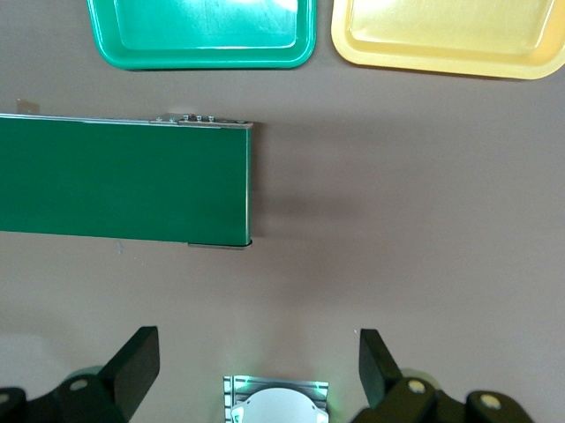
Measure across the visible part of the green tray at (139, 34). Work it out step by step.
Physical size ≈ 25.2 cm
Edges: (94, 34), (314, 34)
Size in the image = 314 − 94 = 220 px
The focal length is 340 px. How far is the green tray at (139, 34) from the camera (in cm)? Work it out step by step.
Distance from the camera = focal length × physical size / size in the image = 340 × 25.2 / 220 = 38.9 cm
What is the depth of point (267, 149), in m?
0.45
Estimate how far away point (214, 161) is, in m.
0.40
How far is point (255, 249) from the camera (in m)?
0.52
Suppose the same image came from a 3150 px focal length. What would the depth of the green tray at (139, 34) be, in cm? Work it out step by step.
Distance from the camera = focal length × physical size / size in the image = 3150 × 25.2 / 220 = 360.8 cm
